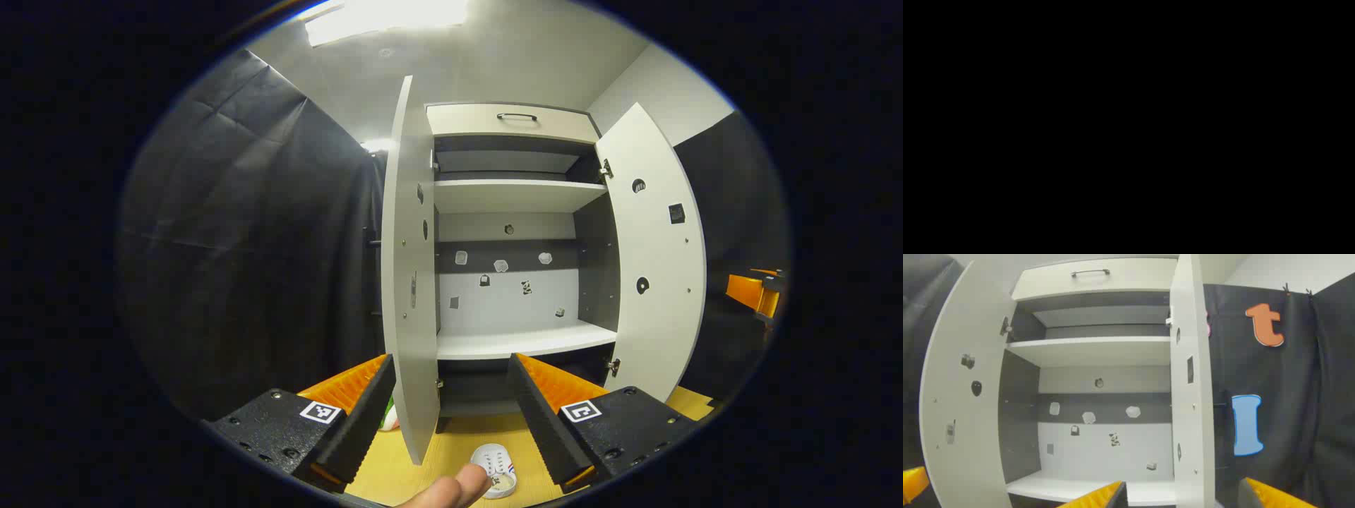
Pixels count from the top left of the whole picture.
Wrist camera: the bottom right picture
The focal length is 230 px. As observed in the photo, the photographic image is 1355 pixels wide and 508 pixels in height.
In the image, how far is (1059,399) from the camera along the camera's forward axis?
0.837 meters

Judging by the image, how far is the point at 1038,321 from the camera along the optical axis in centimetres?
79.8

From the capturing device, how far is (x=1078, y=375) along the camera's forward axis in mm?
855

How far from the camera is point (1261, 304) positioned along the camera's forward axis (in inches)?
38.70

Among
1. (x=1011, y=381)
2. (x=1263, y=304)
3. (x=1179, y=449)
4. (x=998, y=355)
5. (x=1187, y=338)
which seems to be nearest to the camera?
(x=1187, y=338)

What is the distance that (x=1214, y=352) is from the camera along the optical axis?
3.210 ft

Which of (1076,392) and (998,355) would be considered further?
(1076,392)

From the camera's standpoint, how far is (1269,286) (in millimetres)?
1443

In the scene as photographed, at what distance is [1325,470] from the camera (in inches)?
27.48

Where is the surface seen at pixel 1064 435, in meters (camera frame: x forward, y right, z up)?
(0.815, -0.259, -0.232)

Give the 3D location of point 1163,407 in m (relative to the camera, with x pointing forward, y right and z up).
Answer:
(0.799, 0.127, -0.113)

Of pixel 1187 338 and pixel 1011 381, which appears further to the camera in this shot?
pixel 1011 381

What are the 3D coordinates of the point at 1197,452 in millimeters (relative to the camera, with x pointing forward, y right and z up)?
(267, 88, -107)

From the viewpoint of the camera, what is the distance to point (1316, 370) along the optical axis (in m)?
0.853

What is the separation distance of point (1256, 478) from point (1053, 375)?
3.434 feet

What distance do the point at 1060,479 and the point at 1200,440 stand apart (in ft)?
2.094

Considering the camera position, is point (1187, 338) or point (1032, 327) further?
point (1032, 327)

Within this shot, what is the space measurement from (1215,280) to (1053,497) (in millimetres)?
2979

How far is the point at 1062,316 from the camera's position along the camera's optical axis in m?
0.775

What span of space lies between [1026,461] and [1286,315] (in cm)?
144.2

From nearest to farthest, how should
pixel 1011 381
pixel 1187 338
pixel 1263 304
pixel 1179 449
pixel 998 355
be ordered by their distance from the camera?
1. pixel 1187 338
2. pixel 1179 449
3. pixel 998 355
4. pixel 1011 381
5. pixel 1263 304

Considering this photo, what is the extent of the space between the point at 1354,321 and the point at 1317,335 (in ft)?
0.875

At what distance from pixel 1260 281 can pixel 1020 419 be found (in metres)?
2.153
